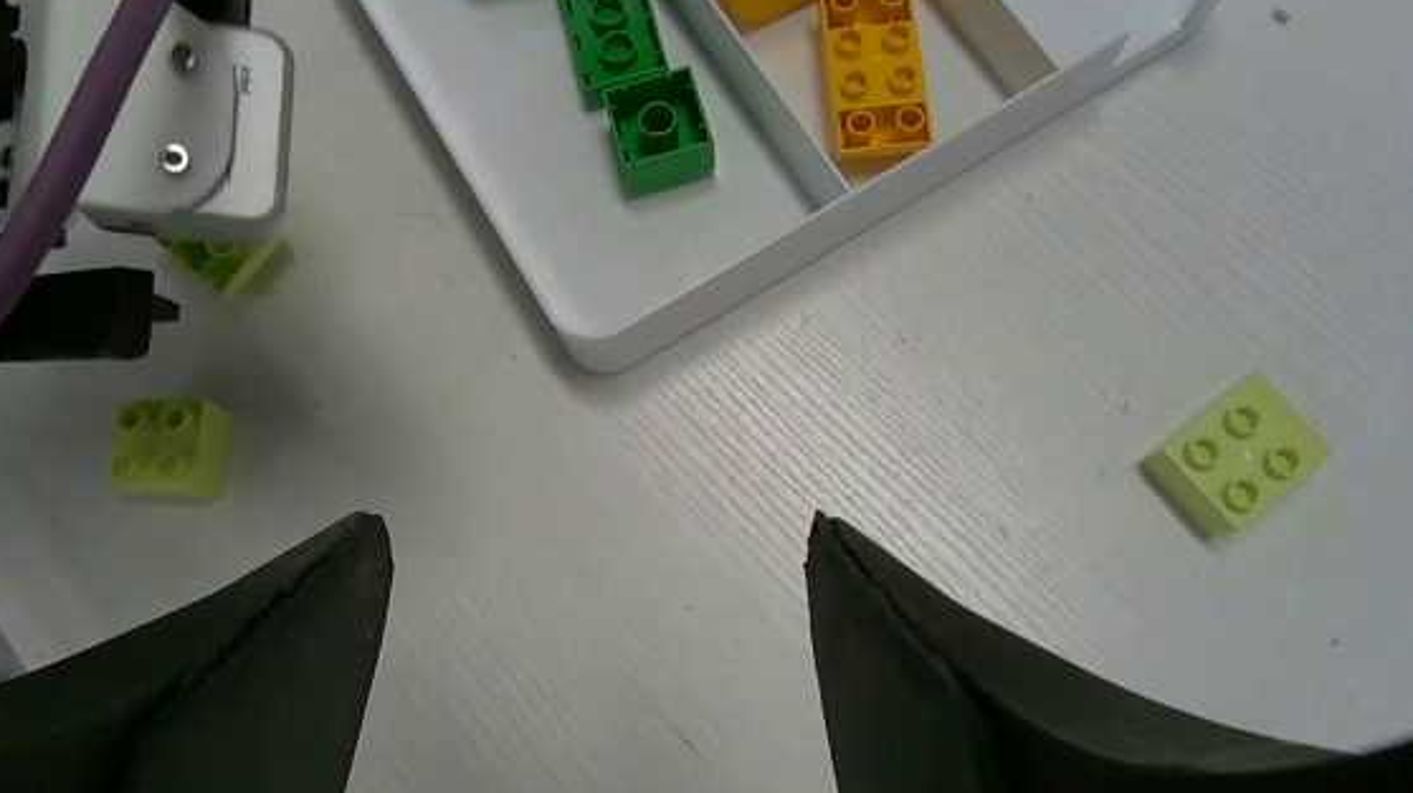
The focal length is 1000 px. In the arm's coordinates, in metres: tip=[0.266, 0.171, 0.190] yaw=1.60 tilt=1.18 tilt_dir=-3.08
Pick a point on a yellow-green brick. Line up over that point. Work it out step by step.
Yellow-green brick: pixel (1254, 447)
Going straight down, the gripper lands at: (668, 637)
Gap right in the image ≈ 0.178 m
Gap up in the image ≈ 0.053 m
Image right, in the arm's axes = (cos(yaw), sin(yaw)) = (cos(1.60), sin(1.60)) = (-0.029, 1.000)
Image up, in the arm's axes = (-sin(yaw), cos(yaw)) = (-1.000, -0.029)
Move = gap right * image right + gap up * image up = 0.178 * (-0.029, 1.000) + 0.053 * (-1.000, -0.029) = (-0.058, 0.176) m
New position = tip + move = (0.266, 0.171) + (-0.058, 0.176) = (0.208, 0.347) m
Distance to move = sqrt((-0.058)^2 + 0.176^2) = 0.185 m
Already lined up (within 0.02 m)? 0.185 >= 0.02, so no
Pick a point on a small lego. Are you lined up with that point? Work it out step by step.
Small lego: pixel (168, 439)
Going straight down, the gripper lands at: (668, 637)
Gap right in the image ≈ -0.166 m
Gap up in the image ≈ 0.063 m
Image right, in the arm's axes = (cos(yaw), sin(yaw)) = (cos(1.60), sin(1.60)) = (-0.029, 1.000)
Image up, in the arm's axes = (-sin(yaw), cos(yaw)) = (-1.000, -0.029)
Move = gap right * image right + gap up * image up = -0.166 * (-0.029, 1.000) + 0.063 * (-1.000, -0.029) = (-0.058, -0.168) m
New position = tip + move = (0.266, 0.171) + (-0.058, -0.168) = (0.208, 0.003) m
Distance to move = sqrt((-0.058)^2 + (-0.168)^2) = 0.178 m
Lined up (within 0.02 m)? 0.178 >= 0.02, so no
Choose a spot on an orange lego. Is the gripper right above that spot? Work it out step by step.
Orange lego: pixel (867, 24)
Going straight down, the gripper lands at: (668, 637)
Gap right in the image ≈ 0.072 m
Gap up in the image ≈ 0.208 m
Image right, in the arm's axes = (cos(yaw), sin(yaw)) = (cos(1.60), sin(1.60)) = (-0.029, 1.000)
Image up, in the arm's axes = (-sin(yaw), cos(yaw)) = (-1.000, -0.029)
Move = gap right * image right + gap up * image up = 0.072 * (-0.029, 1.000) + 0.208 * (-1.000, -0.029) = (-0.210, 0.066) m
New position = tip + move = (0.266, 0.171) + (-0.210, 0.066) = (0.056, 0.237) m
Distance to move = sqrt((-0.210)^2 + 0.066^2) = 0.220 m
Lined up (within 0.02 m)? 0.220 >= 0.02, so no
